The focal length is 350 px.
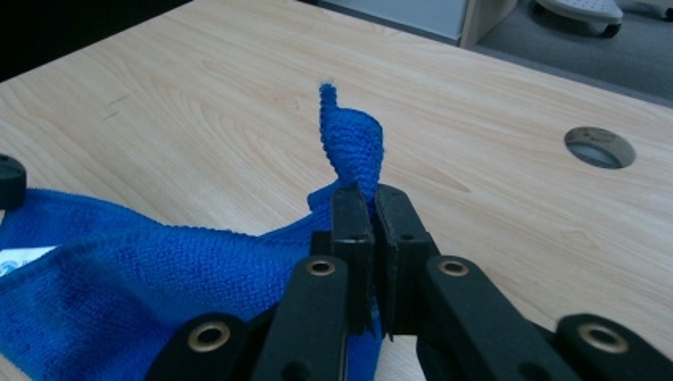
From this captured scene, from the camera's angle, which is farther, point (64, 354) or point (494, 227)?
point (494, 227)

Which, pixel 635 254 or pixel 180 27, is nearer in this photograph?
pixel 635 254

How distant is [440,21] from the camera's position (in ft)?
4.651

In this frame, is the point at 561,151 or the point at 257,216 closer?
the point at 257,216

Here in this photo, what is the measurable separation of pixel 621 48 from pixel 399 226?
186.1 cm

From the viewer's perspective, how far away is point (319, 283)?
2.60 inches

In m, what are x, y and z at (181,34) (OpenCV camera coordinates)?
(-0.201, -0.204, 0.448)

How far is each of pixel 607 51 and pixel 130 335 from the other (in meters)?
1.848

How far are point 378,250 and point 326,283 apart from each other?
0.077 ft

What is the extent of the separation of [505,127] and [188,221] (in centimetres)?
26.8

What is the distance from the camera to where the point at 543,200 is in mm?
244

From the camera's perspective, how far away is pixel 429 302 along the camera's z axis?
6.8 cm

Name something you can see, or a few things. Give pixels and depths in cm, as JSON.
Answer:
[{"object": "cloth", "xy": [119, 269], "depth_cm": 12.5}]

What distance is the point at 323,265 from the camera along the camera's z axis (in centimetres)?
7.3

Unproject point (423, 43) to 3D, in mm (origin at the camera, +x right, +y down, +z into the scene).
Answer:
(100, -168, 395)

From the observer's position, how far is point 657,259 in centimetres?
21.1

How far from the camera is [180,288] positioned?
11.9cm

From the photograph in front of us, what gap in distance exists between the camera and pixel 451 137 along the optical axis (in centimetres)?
29.1
